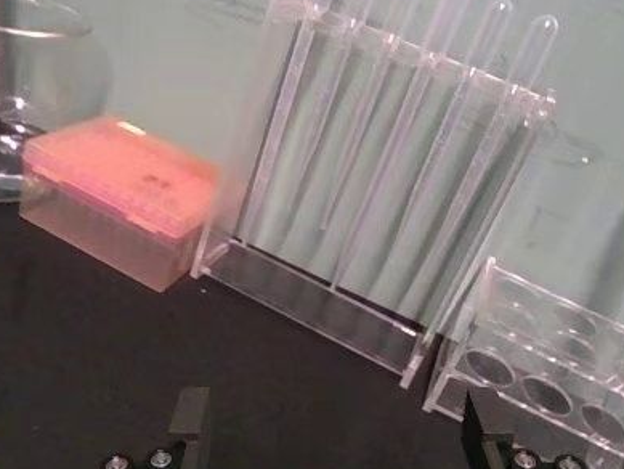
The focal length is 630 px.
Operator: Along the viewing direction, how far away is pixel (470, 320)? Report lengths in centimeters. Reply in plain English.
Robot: The z-distance from the camera to pixel (470, 320) is 37.4 cm.
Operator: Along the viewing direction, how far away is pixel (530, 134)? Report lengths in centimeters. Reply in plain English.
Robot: The z-distance from the camera to pixel (530, 134) is 34.7 cm.
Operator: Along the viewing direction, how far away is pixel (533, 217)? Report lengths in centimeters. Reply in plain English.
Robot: The z-distance from the camera to pixel (533, 217) is 39.3 cm.
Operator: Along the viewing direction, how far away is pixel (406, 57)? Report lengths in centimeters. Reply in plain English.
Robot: The z-distance from the camera to pixel (406, 57) is 35.5 cm.
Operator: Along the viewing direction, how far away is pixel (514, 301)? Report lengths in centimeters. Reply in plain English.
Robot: The z-distance from the camera to pixel (514, 301) is 40.6 cm.
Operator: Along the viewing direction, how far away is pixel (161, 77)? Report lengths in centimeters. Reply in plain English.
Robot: The z-distance from the camera to pixel (161, 77) is 44.1 cm.
